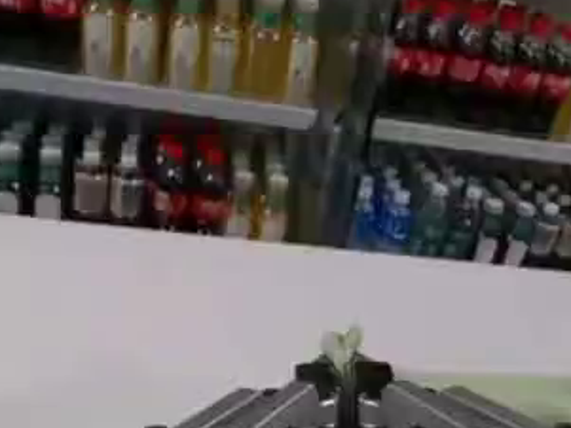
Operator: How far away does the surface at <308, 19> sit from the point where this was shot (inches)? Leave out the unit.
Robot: 45.2
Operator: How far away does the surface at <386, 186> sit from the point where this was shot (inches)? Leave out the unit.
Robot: 53.3
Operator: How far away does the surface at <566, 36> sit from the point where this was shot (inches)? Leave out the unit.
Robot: 49.7
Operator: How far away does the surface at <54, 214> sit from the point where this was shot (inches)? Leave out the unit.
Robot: 46.6
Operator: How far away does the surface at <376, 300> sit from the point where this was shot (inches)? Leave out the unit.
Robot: 18.0
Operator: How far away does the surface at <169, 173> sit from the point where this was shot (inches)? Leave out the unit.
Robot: 47.1
